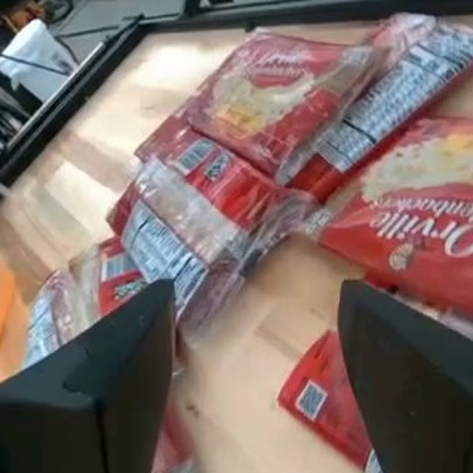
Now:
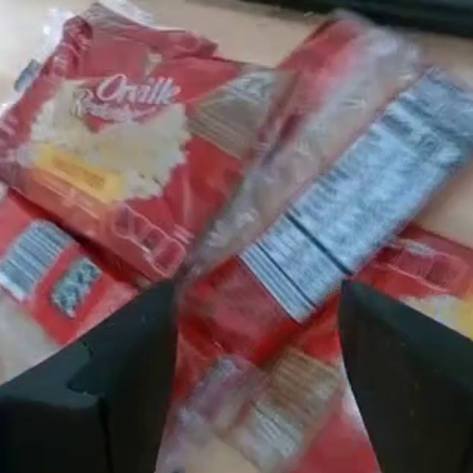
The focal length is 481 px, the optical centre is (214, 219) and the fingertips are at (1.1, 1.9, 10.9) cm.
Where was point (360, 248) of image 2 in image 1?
[382, 126]
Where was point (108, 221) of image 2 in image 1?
[247, 140]
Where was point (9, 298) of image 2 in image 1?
[180, 174]
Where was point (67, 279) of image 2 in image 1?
[214, 162]
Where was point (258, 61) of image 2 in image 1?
[353, 43]
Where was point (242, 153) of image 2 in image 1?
[341, 94]
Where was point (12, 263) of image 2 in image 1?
[185, 157]
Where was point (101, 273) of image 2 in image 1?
[234, 157]
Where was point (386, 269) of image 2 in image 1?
[402, 134]
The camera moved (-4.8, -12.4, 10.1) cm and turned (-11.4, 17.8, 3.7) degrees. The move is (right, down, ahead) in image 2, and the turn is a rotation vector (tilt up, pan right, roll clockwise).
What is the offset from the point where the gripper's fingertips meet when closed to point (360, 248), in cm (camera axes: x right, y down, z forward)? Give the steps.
In image 1: (382, 126)
Lens distortion: small
Without the rotation = (382, 126) rotated by (11.4, -17.8, -3.7) degrees = (222, 23)
Parallax in y = 23 − 248 = -225 px
Pixels from centre = 23 − 219 = -196 px
Depth = (focal length × move down − pixels from centre × move ahead) / parallax = (481 × (-12.4) − (-196) × 10.1) / (-225) = (-5964.4 − (-1979.6)) / (-225) = -3984.8 / (-225) = 17.7 cm
Right of the camera = (x − centre x) × depth / focal length = (360 − 214) × 17.7 / 481 = 5.4 cm
Down from the camera = (y − centre y) × depth / focal length = (248 − 219) × 17.7 / 481 = 1.1 cm
Offset = (right, down, depth) − fingertips = (5.4, 1.1, 17.7) − (1.1, 1.9, 10.9) = (4.3, -0.8, 6.8) cm
Between the fingers? no
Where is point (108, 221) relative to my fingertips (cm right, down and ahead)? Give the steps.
In image 1: (247, 140)
Lens distortion: small
Without the rotation = (247, 140) rotated by (11.4, -17.8, -3.7) degrees = (83, 35)
Parallax in y = 35 − 221 = -186 px
Pixels from centre = 35 − 219 = -184 px
Depth = (focal length × move down − pixels from centre × move ahead) / parallax = (481 × (-12.4) − (-184) × 10.1) / (-186) = (-5964.4 − (-1858.4)) / (-186) = -4106 / (-186) = 22.1 cm
Right of the camera = (x − centre x) × depth / focal length = (108 − 214) × 22.1 / 481 = -4.9 cm
Down from the camera = (y − centre y) × depth / focal length = (221 − 219) × 22.1 / 481 = 0.1 cm
Offset = (right, down, depth) − fingertips = (-4.9, 0.1, 22.1) − (1.1, 1.9, 10.9) = (-6.0, -1.8, 11.2) cm
Between the fingers? no
